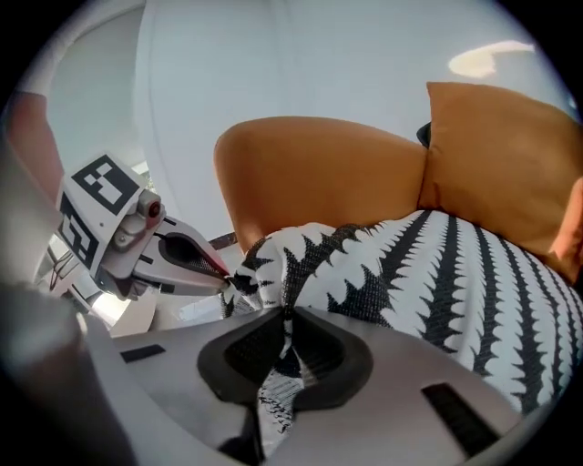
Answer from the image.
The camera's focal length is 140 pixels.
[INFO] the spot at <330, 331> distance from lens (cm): 6.6
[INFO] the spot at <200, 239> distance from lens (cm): 16.6
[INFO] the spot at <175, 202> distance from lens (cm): 73.7
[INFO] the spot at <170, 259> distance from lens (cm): 11.6
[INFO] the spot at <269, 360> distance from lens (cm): 7.9
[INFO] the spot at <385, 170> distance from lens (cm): 18.1
